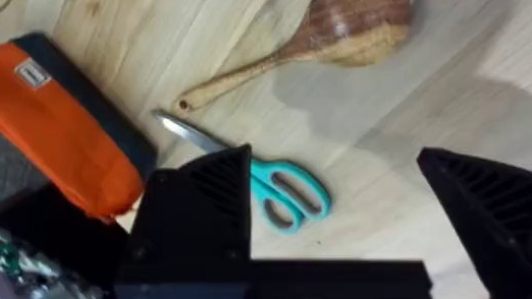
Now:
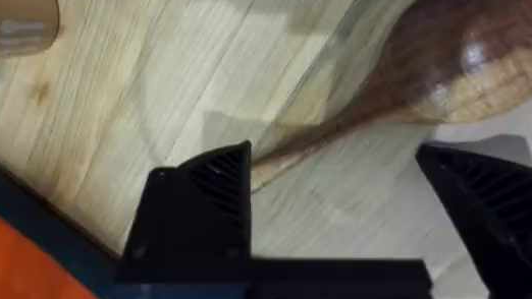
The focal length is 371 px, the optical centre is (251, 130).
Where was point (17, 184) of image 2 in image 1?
[76, 70]
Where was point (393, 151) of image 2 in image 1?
[306, 73]
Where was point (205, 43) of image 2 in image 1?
out of view
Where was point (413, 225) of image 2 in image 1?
[315, 125]
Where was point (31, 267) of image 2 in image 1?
[81, 121]
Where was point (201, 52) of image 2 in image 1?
out of view
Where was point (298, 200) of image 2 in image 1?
[247, 101]
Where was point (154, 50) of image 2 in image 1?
out of view
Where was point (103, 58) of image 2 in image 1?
out of view
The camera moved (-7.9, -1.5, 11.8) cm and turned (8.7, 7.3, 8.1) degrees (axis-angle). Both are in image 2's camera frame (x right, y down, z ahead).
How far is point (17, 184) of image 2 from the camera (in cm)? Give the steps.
In image 1: (76, 70)
Lens distortion: small
With the camera's turn undone = (76, 70) rotated by (-8.7, -7.3, -8.1) degrees = (13, 155)
Shift in y = 155 - 184 = -29 px
Pixels from centre = 155 - 130 = 25 px
Depth = (focal length * move down - pixels from centre * move ahead) / shift = (371 * (-1.5) - 25 * 11.8) / (-29) = (-556.5 - 295) / (-29) = -851.5 / (-29) = 29.4 cm
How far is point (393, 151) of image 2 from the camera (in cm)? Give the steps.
In image 1: (306, 73)
Lens distortion: small
With the camera's turn undone = (306, 73) rotated by (-8.7, -7.3, -8.1) degrees = (254, 126)
Shift in x = 254 - 393 = -139 px
Pixels from centre = 254 - 251 = 3 px
Depth = (focal length * move right - pixels from centre * move ahead) / shift = (371 * (-7.9) - 3 * 11.8) / (-139) = (-2930.9 - 35.4) / (-139) = -2966.3 / (-139) = 21.3 cm
